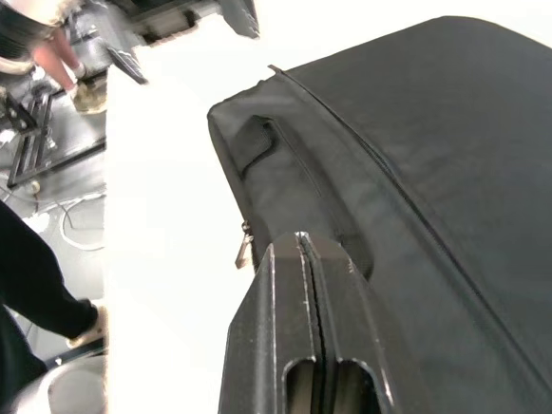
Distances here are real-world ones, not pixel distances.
Q1. Find the distance between the spot at pixel <384, 272> and the spot at pixel <433, 256>. A rough figure will do. Spell it out.
A1. three centimetres

Q2. Let me know the depth of the spot at pixel <384, 272>. A rough figure will do. Spell it out.
A2. twenty-two centimetres

Q3. Determine whether the spot at pixel <126, 366> or the spot at pixel <501, 404> is closer to the camera.
A3. the spot at pixel <501, 404>

Q4. Estimate the depth separation of the spot at pixel <159, 167> relative to the spot at pixel <433, 256>. A rough figure will do. Spell it out.
A4. thirteen centimetres

Q5. The spot at pixel <109, 398> is how far from the camera? A rough figure will do. Spell it out.
A5. twenty-one centimetres

